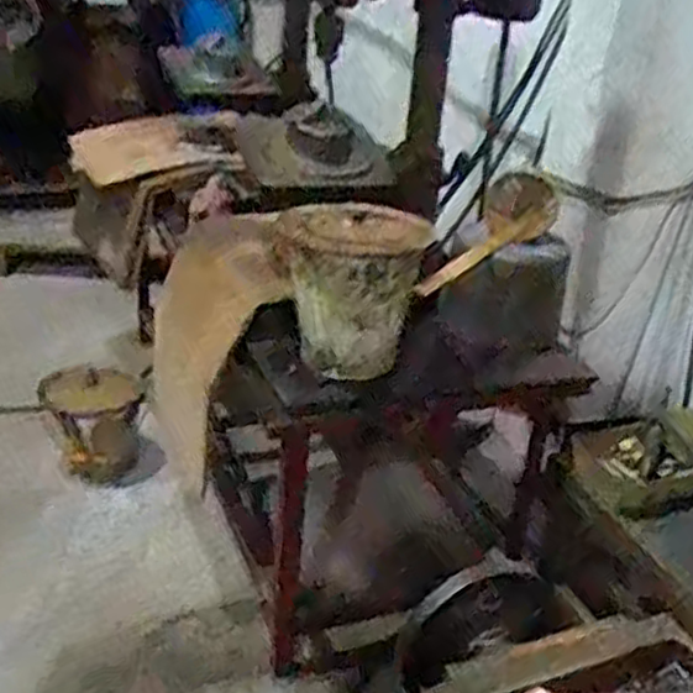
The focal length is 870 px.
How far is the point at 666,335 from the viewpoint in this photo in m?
2.17

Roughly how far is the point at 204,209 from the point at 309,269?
72.4cm

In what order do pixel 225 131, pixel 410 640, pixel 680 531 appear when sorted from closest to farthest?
pixel 680 531, pixel 410 640, pixel 225 131

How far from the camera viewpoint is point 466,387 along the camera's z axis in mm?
1701

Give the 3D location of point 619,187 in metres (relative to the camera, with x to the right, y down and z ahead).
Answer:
(0.665, -0.388, 2.116)

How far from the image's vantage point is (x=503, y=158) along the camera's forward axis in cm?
262.3

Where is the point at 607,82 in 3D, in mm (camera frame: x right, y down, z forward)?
(621, -630, 2085)

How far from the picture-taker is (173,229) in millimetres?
2416

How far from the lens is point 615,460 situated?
1684 millimetres

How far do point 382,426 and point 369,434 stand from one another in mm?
31

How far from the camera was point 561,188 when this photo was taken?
2123mm

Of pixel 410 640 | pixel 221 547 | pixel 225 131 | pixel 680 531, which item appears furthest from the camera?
pixel 225 131

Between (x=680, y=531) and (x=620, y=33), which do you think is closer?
(x=680, y=531)

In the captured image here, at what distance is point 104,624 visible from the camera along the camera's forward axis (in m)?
1.89

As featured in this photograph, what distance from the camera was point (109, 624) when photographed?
189.0 centimetres

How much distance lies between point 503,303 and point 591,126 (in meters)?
0.79

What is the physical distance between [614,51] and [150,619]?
1.67 metres

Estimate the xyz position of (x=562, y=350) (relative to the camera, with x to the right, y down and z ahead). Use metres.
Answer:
(0.418, 0.007, 1.674)

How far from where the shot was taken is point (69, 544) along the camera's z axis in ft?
6.84

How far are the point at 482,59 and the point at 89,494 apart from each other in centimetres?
147.9

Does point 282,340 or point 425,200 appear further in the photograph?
point 425,200

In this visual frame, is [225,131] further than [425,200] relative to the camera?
Yes

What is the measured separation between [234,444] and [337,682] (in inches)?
21.84
